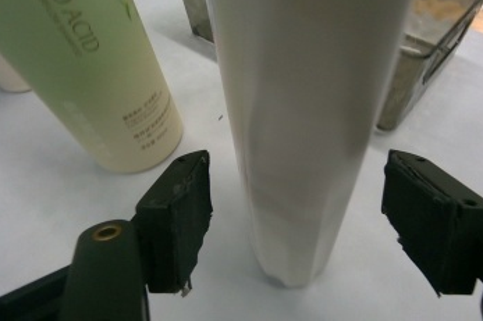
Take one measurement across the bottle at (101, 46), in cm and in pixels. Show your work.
Actual span ≈ 7.6 cm
Edge pixels: (43, 99), (138, 14)
Span in the image = √((138 − 43)² + (99 − 14)²) = 127 px
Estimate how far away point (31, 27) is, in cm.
14.1
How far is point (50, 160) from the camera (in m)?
0.26
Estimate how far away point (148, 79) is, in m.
0.20
